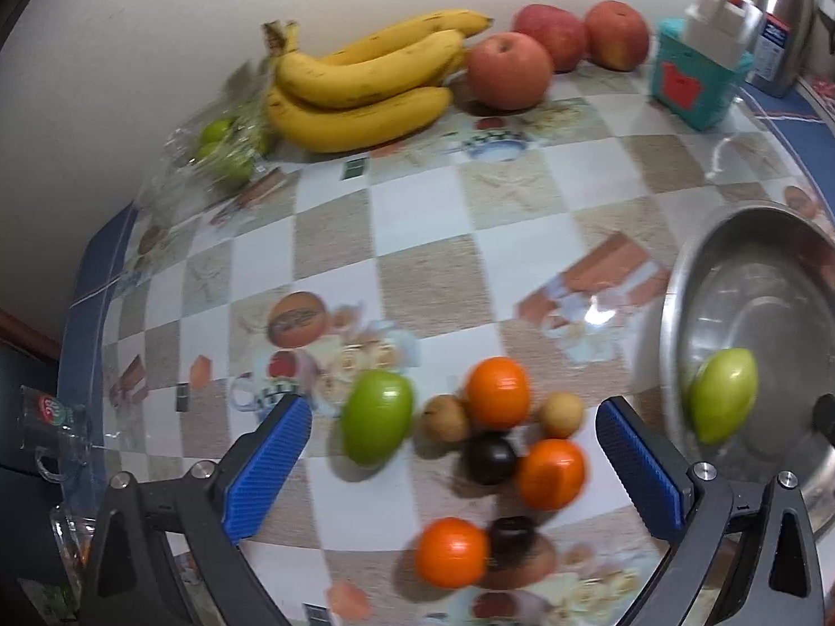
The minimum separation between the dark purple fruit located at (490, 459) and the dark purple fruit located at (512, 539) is 0.7 inches.
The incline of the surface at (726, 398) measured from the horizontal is 21°.
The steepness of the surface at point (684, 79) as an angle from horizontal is 87°.
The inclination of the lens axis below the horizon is 66°.
